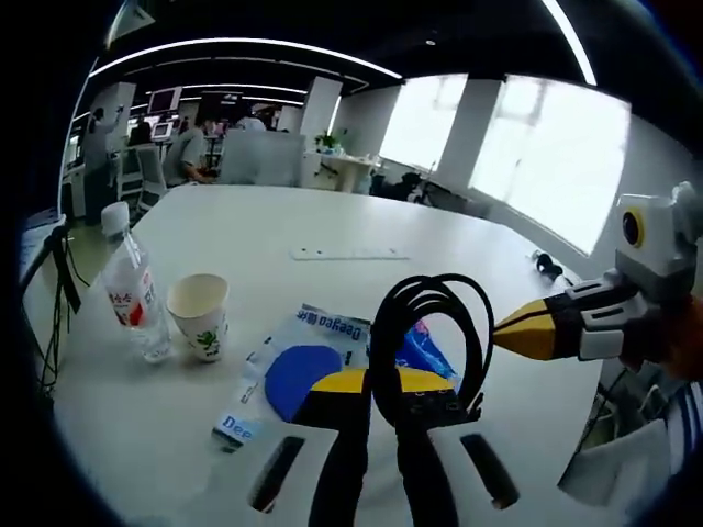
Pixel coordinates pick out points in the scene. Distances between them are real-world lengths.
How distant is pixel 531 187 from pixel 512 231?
848 mm

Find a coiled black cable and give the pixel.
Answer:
(431, 335)

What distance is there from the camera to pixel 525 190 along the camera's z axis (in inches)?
79.86

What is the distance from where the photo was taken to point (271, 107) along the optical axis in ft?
14.571

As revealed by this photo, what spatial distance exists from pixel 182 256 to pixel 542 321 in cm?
52.5

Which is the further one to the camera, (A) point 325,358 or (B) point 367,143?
(B) point 367,143

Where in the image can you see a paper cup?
[199, 315]

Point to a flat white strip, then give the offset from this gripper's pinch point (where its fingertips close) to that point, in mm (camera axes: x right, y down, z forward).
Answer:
[346, 254], offset (-58, -86, 392)

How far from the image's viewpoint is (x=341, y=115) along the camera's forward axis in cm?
548.1

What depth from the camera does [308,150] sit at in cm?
295.9

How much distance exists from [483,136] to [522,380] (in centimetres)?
295.0

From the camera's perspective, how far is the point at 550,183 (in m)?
1.758

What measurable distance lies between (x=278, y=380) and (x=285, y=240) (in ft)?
1.158

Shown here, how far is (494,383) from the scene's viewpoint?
0.946 ft

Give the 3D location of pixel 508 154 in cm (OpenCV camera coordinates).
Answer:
(155.8, -134.9, 213.2)

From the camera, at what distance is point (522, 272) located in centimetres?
79.4

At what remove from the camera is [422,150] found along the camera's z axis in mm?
3292

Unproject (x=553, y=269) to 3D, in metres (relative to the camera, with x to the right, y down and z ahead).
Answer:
(0.817, -0.003, 0.832)

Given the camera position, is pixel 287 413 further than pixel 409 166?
No

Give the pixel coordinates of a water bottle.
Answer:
(130, 283)
